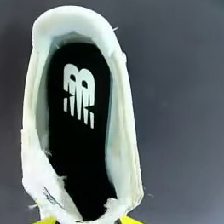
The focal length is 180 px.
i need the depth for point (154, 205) That's 227 millimeters.
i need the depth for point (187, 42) That's 210 millimeters.
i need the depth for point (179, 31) That's 208 millimeters.
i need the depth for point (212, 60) That's 216 millimeters.
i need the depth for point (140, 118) That's 212 millimeters.
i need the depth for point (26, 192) That's 205 millimeters.
